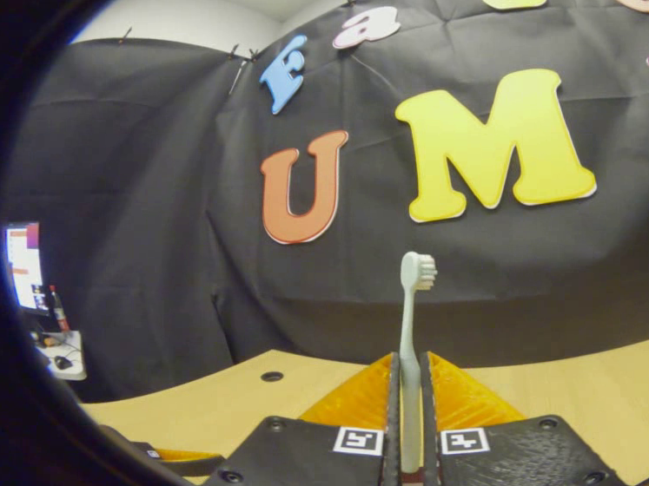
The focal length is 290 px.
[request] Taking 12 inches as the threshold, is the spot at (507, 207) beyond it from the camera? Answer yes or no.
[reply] yes
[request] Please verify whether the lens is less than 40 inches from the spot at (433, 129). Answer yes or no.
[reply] yes
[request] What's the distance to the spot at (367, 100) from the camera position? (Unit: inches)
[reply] 25.2
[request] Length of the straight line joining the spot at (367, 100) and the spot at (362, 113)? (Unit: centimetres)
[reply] 4.6
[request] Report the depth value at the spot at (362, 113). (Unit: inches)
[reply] 25.4
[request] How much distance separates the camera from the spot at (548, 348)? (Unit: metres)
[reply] 0.370
